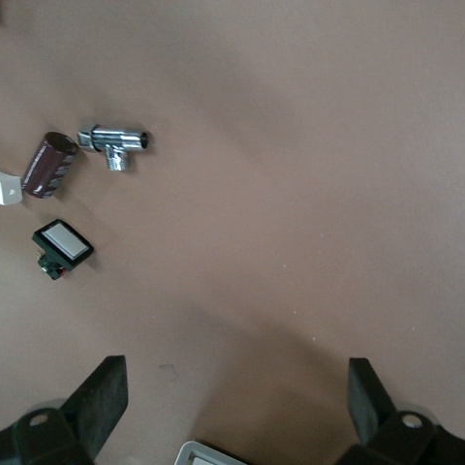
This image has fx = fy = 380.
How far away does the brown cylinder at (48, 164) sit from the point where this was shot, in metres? 0.341
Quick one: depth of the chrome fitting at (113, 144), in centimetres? 32.4
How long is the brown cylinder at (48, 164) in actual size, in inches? 2.6
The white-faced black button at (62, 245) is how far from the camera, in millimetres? 371
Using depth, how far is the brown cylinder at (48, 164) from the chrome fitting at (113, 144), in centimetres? 6.9
